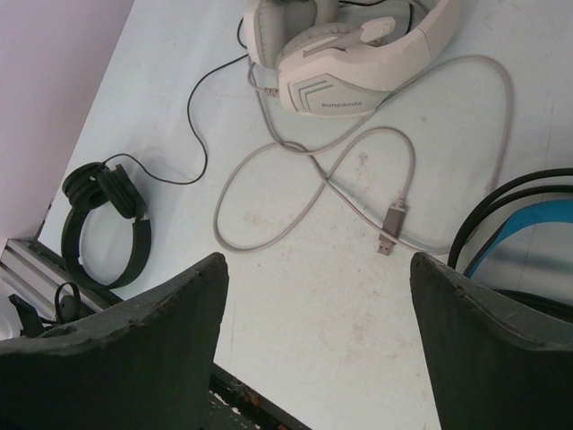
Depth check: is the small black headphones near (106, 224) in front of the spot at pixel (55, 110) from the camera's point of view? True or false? true
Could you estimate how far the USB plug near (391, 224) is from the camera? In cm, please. 35.8 centimetres
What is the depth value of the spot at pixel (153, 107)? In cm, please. 58.2 centimetres
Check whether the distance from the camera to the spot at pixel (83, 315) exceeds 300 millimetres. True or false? true
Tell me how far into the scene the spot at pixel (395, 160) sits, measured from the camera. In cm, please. 37.7 centimetres
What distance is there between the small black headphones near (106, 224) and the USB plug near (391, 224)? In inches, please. 16.5 inches
